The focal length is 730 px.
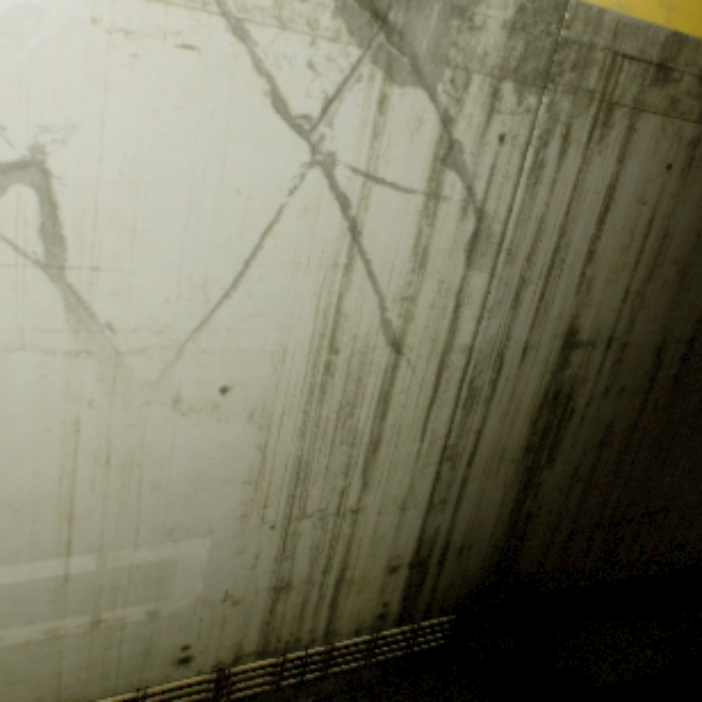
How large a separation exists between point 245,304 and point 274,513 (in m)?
1.43

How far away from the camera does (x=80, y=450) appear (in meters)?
3.86

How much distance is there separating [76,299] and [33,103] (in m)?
0.88

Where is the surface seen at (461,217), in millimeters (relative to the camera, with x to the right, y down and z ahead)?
(647, -771, 4085)

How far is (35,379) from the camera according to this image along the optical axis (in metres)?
3.60

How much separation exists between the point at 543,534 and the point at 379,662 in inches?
62.0

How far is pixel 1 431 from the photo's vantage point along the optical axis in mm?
3660

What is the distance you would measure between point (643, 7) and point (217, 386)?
3.19 m

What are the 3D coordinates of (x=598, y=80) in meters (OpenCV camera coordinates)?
(1.44, -1.57, 4.01)

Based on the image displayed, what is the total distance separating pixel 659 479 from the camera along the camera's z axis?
6.11 meters

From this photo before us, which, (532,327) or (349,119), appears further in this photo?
(532,327)

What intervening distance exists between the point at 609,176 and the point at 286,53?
86.9 inches

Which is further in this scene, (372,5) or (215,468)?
(215,468)

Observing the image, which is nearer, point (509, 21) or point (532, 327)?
point (509, 21)

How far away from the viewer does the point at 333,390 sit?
4306mm

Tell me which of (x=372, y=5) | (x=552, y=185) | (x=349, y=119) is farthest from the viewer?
(x=552, y=185)

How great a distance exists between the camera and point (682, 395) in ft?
18.7

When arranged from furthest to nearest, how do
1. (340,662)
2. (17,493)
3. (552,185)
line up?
(340,662) > (552,185) > (17,493)

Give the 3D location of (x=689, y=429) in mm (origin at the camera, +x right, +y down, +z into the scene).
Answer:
(2885, 657, 5960)

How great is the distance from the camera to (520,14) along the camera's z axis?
364 centimetres

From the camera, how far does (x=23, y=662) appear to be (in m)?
4.34

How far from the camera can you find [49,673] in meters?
4.45

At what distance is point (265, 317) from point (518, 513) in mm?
2758
